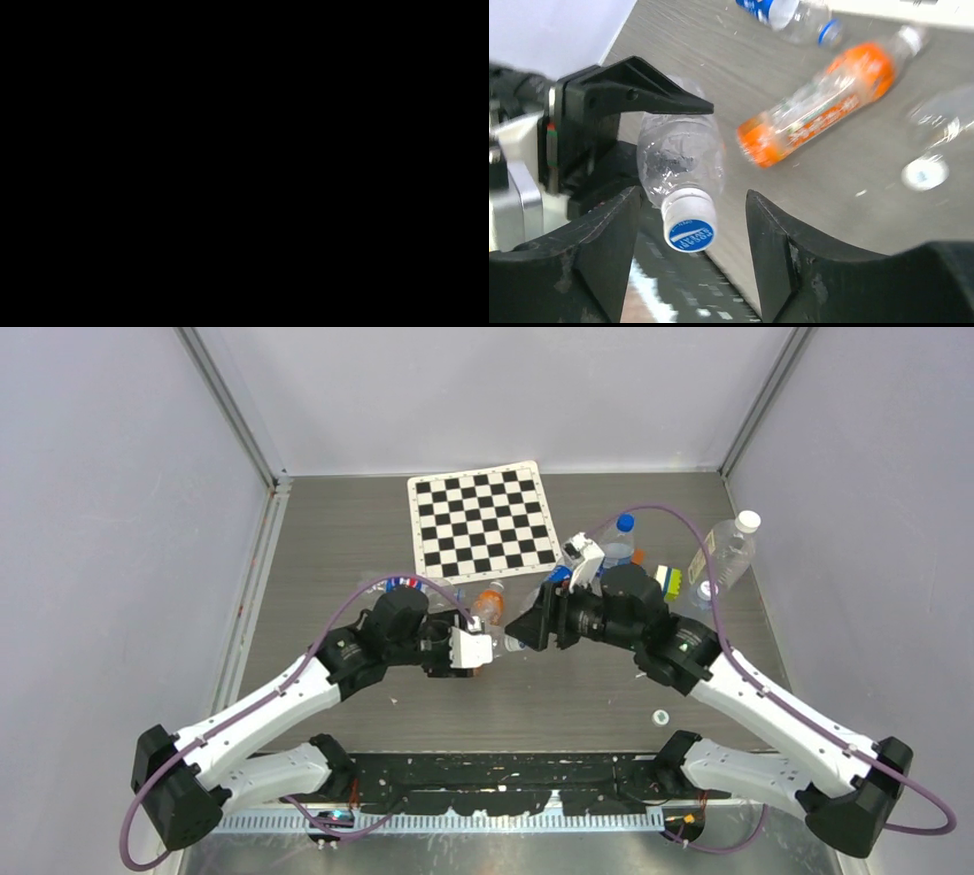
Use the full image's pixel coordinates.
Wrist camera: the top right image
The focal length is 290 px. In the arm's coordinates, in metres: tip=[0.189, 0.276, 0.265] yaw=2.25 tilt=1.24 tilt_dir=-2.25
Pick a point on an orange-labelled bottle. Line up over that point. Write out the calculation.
Orange-labelled bottle: pixel (814, 104)
Where the gripper would land: (706, 199)
Gap right in the image ≈ 0.038 m
Gap up in the image ≈ 0.124 m
Image right, in the arm's axes = (cos(yaw), sin(yaw)) = (cos(2.25), sin(2.25)) = (-0.628, 0.778)
Image up, in the arm's axes = (-sin(yaw), cos(yaw)) = (-0.778, -0.628)
Move = gap right · image right + gap up · image up = 0.038 · (-0.628, 0.778) + 0.124 · (-0.778, -0.628) = (-0.120, -0.048) m
Target = tip + move = (0.189, 0.276) + (-0.120, -0.048) = (0.069, 0.228) m
Length of the move = √((-0.120)² + (-0.048)²) = 0.129 m
Lined up to begin with (within 0.02 m)? 0.129 ≥ 0.02, so no
